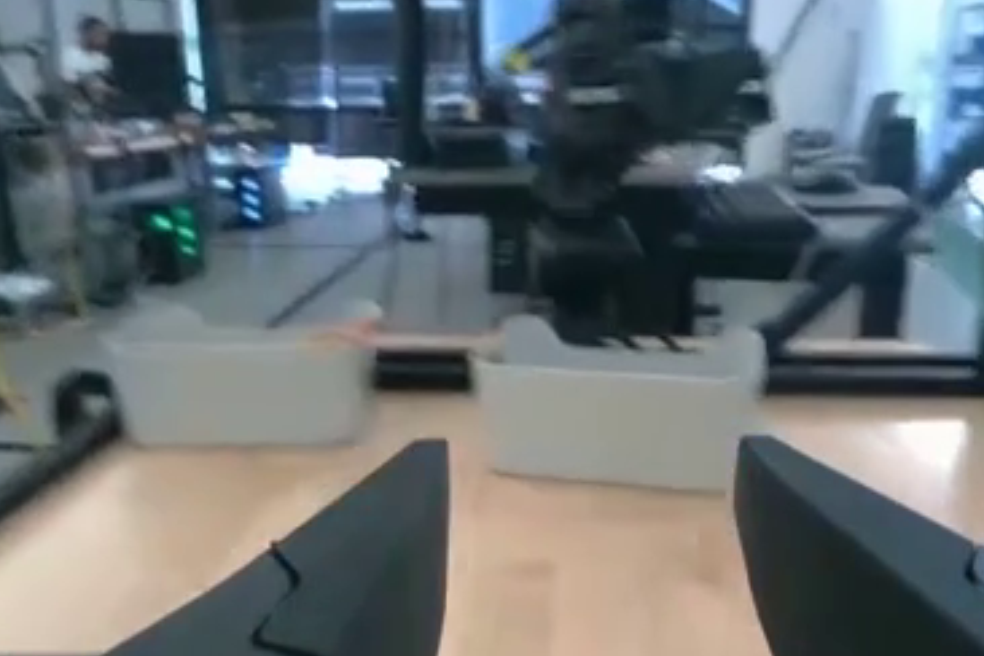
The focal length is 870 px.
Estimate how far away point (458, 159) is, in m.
1.258
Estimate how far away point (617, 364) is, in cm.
68.7
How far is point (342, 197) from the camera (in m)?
5.505
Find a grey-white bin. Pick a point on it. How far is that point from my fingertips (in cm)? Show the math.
Where the fingertips would meet: at (598, 482), depth ≈ 11.0 cm
Grey-white bin: at (603, 415), depth ≈ 56.8 cm
Forward = object depth − fingertip depth = 56.8 − 11.0 = 45.8 cm
Right of the fingertips ≈ 4.6 cm
Down from the fingertips ≈ 3.6 cm
Distance = √(forward² + right² + down²) = √(45.8² + 4.6² + 3.6²) = 46.2 cm
